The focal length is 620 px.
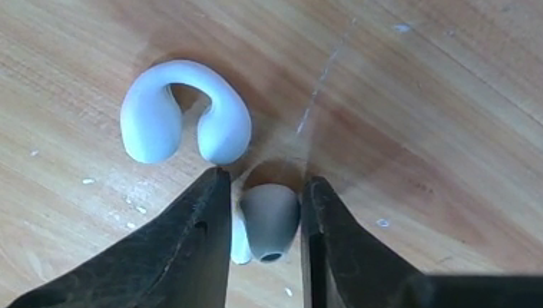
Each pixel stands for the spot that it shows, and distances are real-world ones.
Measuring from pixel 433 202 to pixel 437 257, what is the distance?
2.0cm

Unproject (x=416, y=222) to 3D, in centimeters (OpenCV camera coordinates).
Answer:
(3.7, 1.7, 15.5)

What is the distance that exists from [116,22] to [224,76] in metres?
0.03

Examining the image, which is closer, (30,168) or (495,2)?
(495,2)

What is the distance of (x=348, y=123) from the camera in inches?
5.38

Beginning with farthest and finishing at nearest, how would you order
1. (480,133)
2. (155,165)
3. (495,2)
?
(155,165)
(480,133)
(495,2)

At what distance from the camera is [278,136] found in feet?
0.47

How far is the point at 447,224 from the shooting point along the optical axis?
0.505ft

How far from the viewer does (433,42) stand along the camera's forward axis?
0.392ft

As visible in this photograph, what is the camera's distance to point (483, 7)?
113mm

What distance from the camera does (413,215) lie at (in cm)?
15.3

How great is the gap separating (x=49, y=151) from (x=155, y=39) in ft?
0.15

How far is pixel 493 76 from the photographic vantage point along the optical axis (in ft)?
0.40

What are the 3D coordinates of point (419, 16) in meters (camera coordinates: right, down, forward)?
(0.029, -0.027, 0.116)

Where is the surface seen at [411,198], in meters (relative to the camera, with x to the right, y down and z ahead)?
(0.034, 0.011, 0.150)

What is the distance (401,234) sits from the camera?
159 millimetres

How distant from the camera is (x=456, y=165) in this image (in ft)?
0.46

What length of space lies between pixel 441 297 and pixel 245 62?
0.10m

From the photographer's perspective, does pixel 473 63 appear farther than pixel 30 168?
No

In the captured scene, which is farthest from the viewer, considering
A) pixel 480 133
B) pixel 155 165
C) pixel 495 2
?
pixel 155 165

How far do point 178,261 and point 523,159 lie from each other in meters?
0.09

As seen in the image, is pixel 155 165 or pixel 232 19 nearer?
pixel 232 19

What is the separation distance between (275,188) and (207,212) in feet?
0.11
